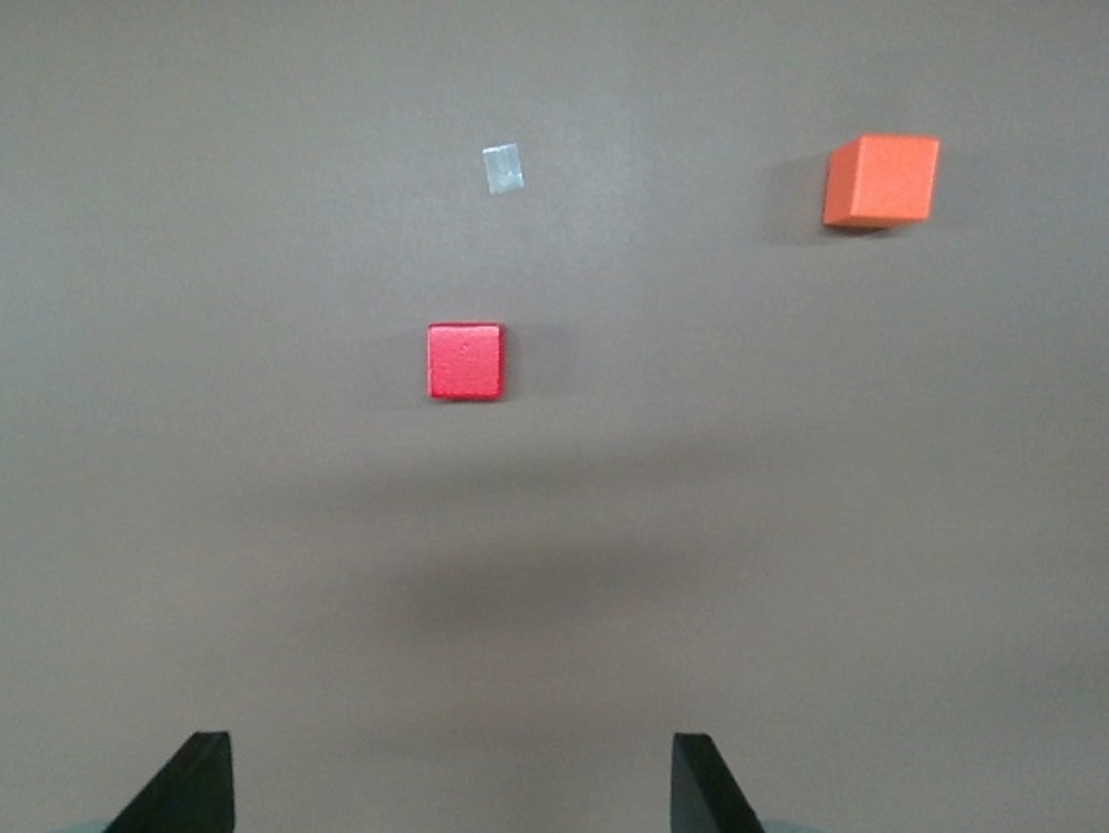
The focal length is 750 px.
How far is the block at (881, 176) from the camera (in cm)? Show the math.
Actual size ~ 5.4 cm
Edges: (878, 227), (884, 135)
Size in the image = sqrt((884 - 878)**2 + (227 - 135)**2) = 92 px
Depth = focal length * actual size / size in the image = 750 * 5.4 / 92 = 44.0 cm
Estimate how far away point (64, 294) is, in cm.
53.2
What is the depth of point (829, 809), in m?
0.614
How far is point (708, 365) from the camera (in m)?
0.535
